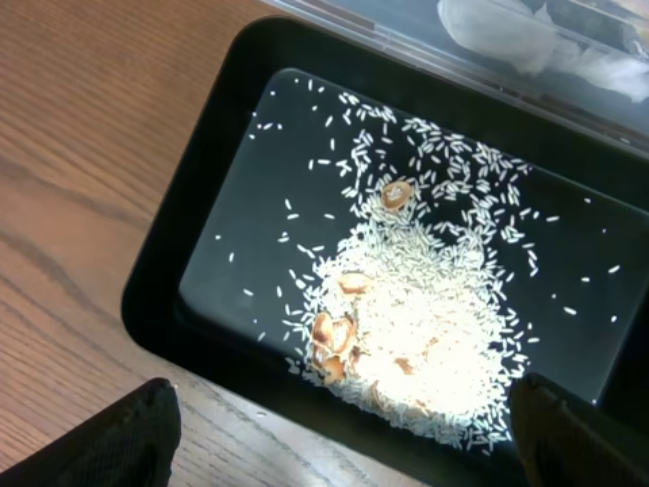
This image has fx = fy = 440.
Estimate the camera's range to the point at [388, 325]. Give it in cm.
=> 25.1 centimeters
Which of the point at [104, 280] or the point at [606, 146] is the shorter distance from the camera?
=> The point at [606, 146]
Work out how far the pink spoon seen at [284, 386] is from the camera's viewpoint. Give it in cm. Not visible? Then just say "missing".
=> missing
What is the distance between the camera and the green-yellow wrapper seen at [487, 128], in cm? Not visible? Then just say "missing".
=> missing
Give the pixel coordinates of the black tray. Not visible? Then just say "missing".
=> [176, 230]
